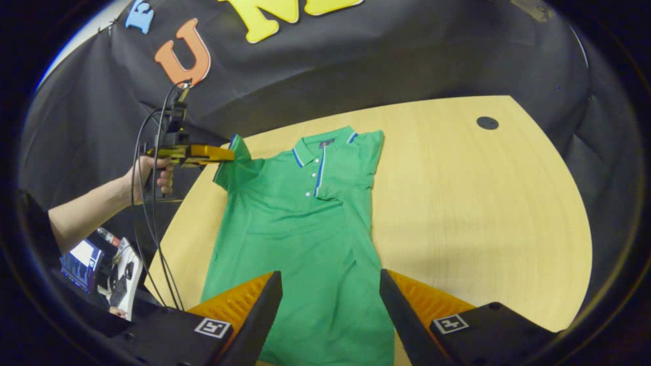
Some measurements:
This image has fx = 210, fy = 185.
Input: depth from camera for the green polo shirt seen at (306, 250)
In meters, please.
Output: 0.326
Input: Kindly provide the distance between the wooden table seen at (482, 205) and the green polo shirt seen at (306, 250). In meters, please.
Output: 0.296
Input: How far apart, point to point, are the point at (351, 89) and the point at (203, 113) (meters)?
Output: 0.588
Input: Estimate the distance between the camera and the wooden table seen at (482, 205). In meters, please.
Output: 0.256
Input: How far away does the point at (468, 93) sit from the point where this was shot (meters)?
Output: 0.441
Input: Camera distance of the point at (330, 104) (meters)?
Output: 0.592
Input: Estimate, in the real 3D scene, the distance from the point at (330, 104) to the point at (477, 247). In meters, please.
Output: 0.559
